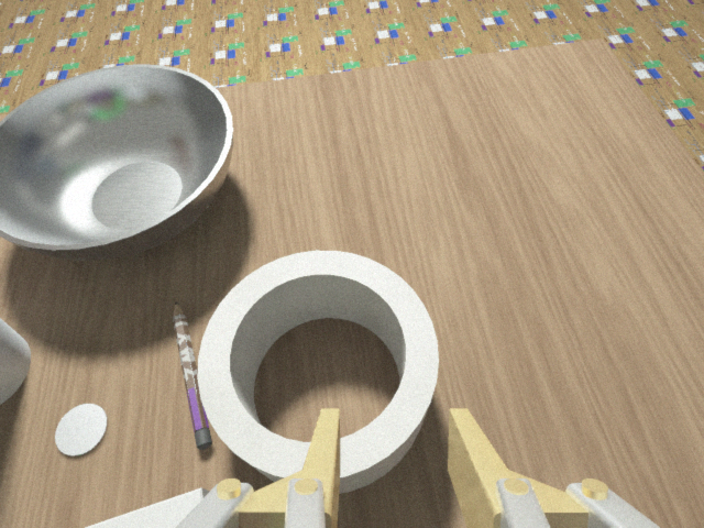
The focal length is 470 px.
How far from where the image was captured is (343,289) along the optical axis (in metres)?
0.231

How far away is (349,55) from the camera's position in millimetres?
1863

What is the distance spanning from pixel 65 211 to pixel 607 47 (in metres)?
0.428

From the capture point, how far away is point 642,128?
331 millimetres

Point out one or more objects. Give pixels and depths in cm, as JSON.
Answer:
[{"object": "bowl", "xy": [112, 162], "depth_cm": 32.6}, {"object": "pencil", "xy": [191, 380], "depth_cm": 23.8}, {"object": "coin", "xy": [81, 429], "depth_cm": 23.2}]

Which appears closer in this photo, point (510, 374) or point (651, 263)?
point (510, 374)

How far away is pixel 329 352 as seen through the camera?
25.1cm

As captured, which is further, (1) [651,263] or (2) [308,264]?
(1) [651,263]

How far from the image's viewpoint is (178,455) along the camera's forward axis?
0.739 ft

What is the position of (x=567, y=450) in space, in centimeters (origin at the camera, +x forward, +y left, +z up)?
(22.0, -10.2, -8.8)

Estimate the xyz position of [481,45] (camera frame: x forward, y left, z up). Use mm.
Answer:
(1865, -518, 875)

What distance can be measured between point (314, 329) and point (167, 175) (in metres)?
0.155

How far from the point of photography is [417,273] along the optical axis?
0.901 feet

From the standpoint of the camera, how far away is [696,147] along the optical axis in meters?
1.529

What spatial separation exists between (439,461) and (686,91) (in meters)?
1.995

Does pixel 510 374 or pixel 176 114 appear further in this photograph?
pixel 176 114

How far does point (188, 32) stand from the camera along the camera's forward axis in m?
1.991
